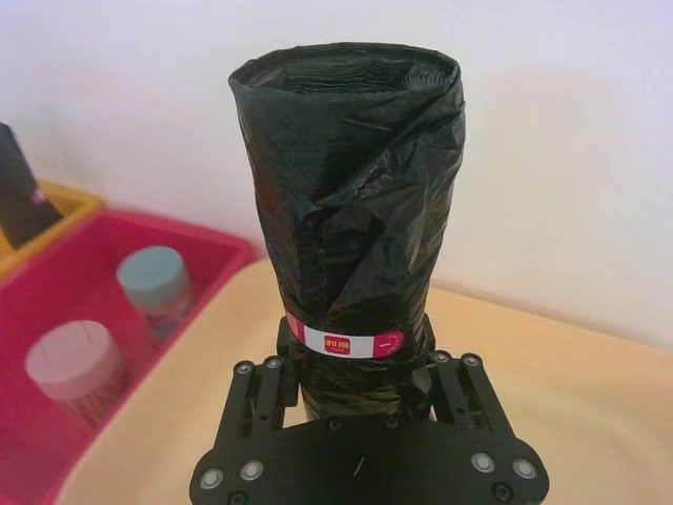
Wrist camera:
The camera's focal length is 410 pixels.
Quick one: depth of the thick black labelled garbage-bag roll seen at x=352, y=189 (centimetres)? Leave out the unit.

9.0

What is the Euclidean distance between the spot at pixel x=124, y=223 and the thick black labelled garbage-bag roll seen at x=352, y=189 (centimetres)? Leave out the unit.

37.6

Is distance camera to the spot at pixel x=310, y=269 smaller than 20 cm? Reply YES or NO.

YES

